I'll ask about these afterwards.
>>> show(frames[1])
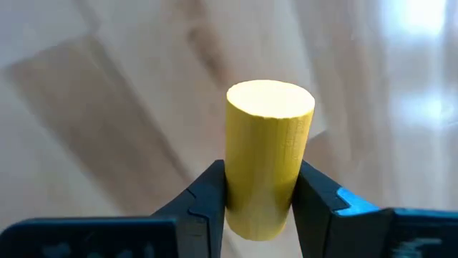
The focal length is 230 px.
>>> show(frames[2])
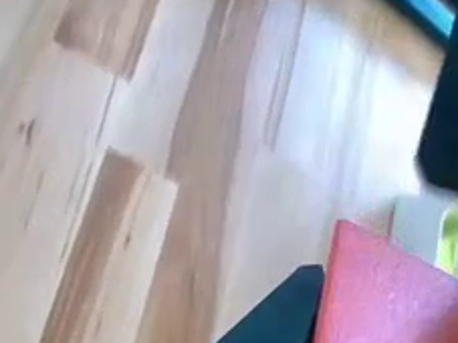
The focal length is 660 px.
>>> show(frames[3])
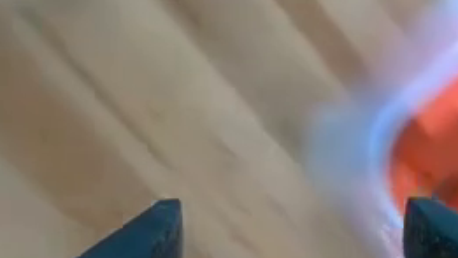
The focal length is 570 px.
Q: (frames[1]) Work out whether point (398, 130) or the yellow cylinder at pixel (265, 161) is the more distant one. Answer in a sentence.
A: Point (398, 130) sits farther back.
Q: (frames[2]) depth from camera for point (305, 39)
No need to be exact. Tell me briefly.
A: About 457 millimeters from the camera.
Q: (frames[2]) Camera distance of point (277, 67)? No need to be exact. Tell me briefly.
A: Maybe 435 millimeters.
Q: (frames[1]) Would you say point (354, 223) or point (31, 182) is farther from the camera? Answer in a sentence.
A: It would be point (31, 182).
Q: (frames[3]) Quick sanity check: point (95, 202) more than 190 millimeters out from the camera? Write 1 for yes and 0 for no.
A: 1
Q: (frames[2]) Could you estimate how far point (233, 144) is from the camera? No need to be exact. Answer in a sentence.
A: The camera is 399 millimeters from point (233, 144).
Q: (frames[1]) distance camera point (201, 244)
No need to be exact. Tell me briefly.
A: Estimated at 63 millimeters.
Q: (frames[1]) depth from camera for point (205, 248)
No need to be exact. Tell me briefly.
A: Approximately 68 millimeters.
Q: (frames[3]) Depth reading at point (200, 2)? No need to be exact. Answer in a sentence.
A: Its depth is about 255 millimeters.
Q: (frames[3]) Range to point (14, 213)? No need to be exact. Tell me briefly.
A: Close to 234 millimeters.
